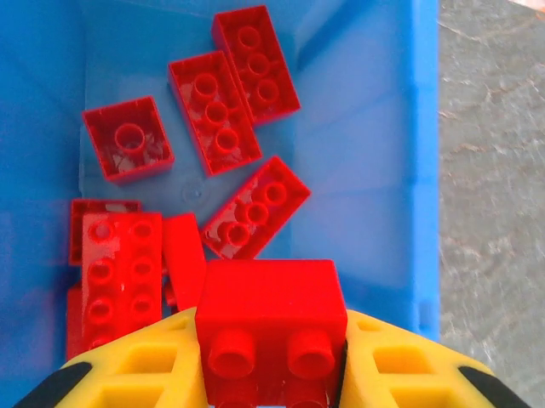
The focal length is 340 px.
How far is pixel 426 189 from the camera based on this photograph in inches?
4.69

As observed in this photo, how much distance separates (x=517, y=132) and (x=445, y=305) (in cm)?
16.6

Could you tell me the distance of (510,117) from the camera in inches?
11.39

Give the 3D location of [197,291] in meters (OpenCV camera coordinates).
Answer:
(-0.035, 0.044, 0.168)

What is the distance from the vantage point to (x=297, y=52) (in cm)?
21.8

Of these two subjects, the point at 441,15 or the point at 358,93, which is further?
the point at 441,15

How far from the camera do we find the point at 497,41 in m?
0.287

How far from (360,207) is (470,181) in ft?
0.585

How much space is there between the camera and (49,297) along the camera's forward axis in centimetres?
14.2

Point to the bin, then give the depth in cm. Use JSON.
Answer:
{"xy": [391, 171], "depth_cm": 13.0}

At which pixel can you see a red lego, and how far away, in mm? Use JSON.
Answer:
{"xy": [268, 306], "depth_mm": 68}

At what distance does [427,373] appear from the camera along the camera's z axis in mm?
61

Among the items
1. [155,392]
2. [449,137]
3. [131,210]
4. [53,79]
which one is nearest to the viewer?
[155,392]

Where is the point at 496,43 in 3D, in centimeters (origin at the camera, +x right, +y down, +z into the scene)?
(19.7, -13.9, 28.6)

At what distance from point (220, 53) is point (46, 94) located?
0.297 feet

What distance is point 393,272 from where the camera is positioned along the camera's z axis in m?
0.126

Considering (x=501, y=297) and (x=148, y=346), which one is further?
(x=501, y=297)

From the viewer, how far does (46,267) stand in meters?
0.138

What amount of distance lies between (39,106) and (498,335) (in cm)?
35.1
